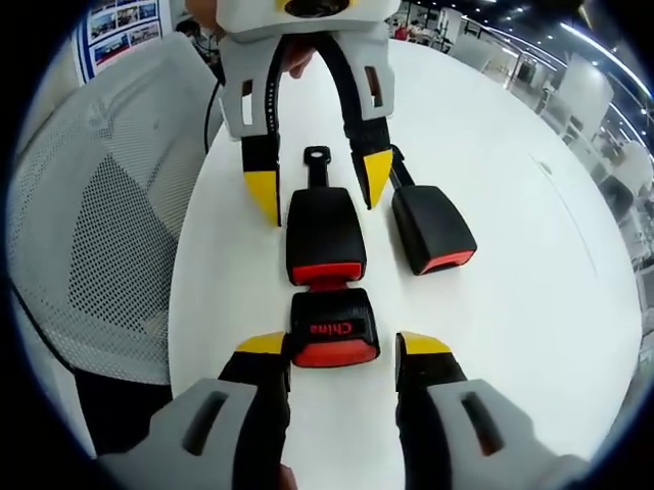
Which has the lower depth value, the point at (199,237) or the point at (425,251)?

point at (425,251)

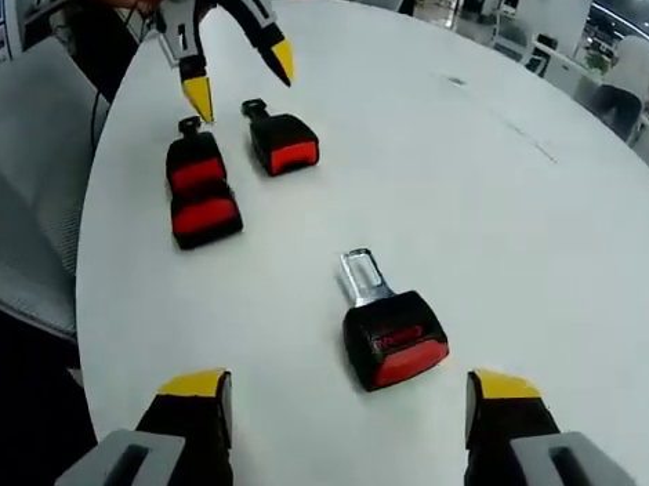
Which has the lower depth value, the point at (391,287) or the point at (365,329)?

point at (365,329)

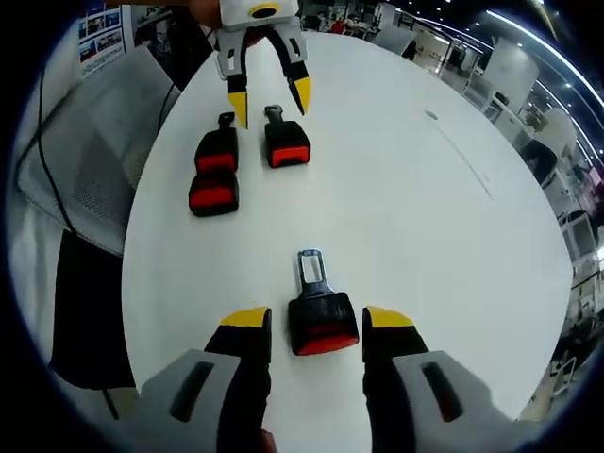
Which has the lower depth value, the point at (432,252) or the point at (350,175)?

point at (432,252)

